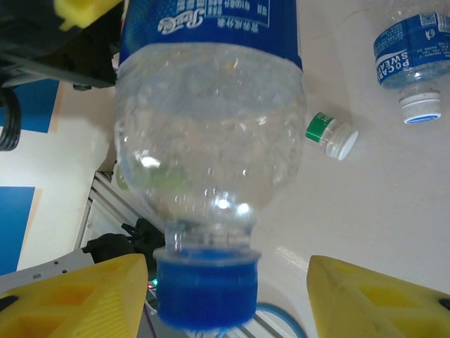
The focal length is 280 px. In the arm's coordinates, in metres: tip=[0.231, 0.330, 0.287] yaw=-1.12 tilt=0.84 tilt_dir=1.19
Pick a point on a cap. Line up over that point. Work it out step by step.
Cap: pixel (205, 296)
Going straight down, the gripper lands at: (371, 221)
Offset right in the picture ≈ 0.003 m
Offset up in the picture ≈ -0.005 m
Picture right, in the arm's axes = (cos(yaw), sin(yaw)) = (cos(-1.12), sin(-1.12)) = (0.436, -0.900)
Picture up, in the arm's axes = (-sin(yaw), cos(yaw)) = (0.900, 0.436)
Move = offset right × picture right + offset up × picture up = 0.003 × (0.436, -0.900) + (-0.005) × (0.900, 0.436) = (-0.003, -0.005) m
New position = tip + move = (0.231, 0.330) + (-0.003, -0.005) = (0.228, 0.325) m
Distance to move = √((-0.003)² + (-0.005)²) = 0.006 m
Lined up before the move (within 0.02 m)? 0.006 < 0.02, so yes
